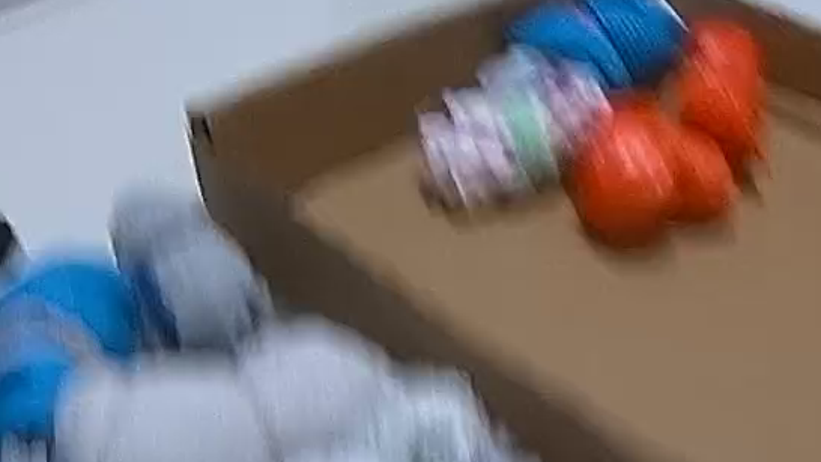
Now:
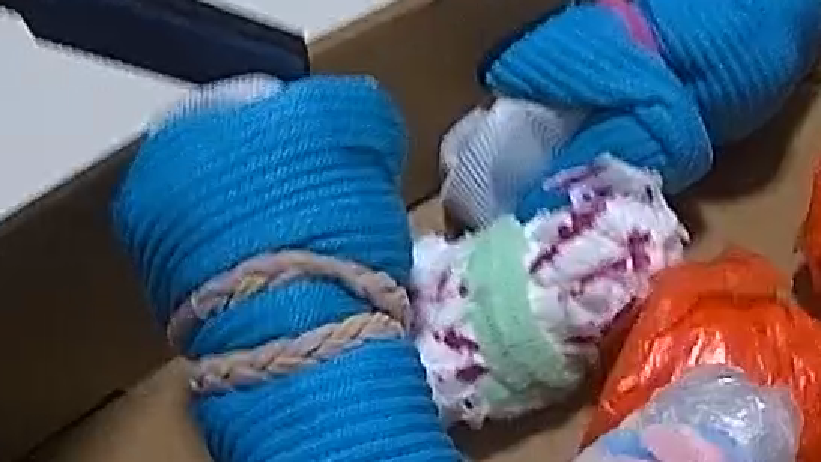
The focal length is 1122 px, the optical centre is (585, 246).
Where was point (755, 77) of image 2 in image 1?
[653, 49]
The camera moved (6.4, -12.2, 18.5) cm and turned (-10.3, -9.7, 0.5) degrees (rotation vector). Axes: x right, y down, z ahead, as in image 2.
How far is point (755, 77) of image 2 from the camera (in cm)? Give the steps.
Same point in image 1: (653, 49)
Lens distortion: small
Corrected for the turn = (653, 49) rotated by (10.3, 9.7, -0.5) degrees = (854, -178)
Disparity in y = -178 - 77 = -255 px
Pixels from centre = -178 - 246 = -424 px
Depth = (focal length * move down - pixels from centre * move ahead) / disparity = (1122 * (-12.2) - (-424) * 18.5) / (-255) = (-13688.4 - (-7844)) / (-255) = -5844.4 / (-255) = 22.9 cm
